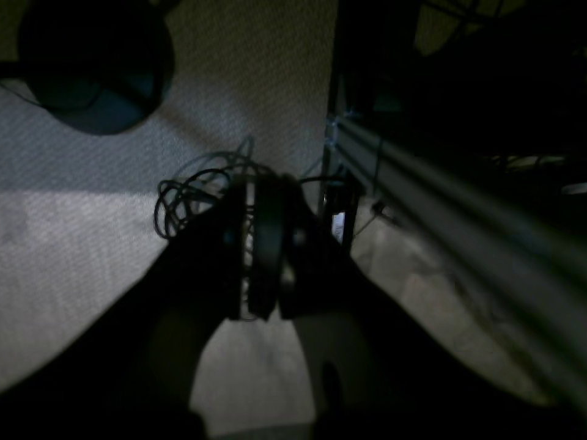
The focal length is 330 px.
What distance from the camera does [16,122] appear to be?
9.71 inches

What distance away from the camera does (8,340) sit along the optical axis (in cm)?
32.5

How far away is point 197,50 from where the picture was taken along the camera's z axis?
0.245 meters

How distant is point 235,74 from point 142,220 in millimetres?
151

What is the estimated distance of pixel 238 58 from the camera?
0.828 feet

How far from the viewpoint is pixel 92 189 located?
27.6 cm

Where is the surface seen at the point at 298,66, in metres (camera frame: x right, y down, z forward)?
(0.003, -0.119, 0.260)

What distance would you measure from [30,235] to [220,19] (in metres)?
0.252

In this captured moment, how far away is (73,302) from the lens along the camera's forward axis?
0.317 m

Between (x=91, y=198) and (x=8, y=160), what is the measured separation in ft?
0.232

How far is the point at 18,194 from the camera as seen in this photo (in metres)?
0.268

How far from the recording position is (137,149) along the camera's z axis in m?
0.270

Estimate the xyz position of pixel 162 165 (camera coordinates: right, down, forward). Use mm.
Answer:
(-112, -47, 277)

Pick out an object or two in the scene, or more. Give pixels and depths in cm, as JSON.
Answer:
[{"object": "floor", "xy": [51, 244], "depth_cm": 29.0}]

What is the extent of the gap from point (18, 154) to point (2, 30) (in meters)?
0.092
